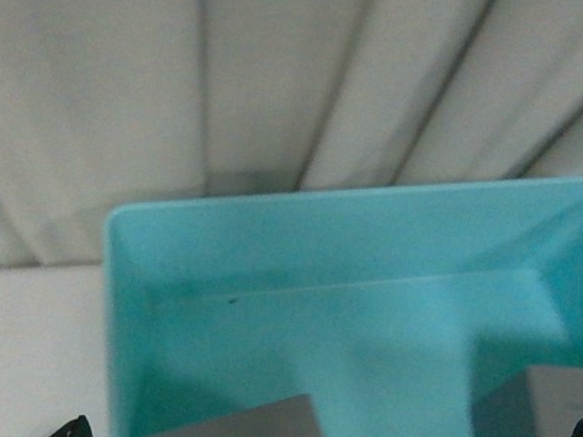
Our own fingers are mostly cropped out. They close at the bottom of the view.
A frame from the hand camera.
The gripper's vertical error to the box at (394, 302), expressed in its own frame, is 13.7 cm down.
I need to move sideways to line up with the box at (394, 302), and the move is 8.3 cm to the right.
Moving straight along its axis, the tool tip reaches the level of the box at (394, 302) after 28.1 cm.
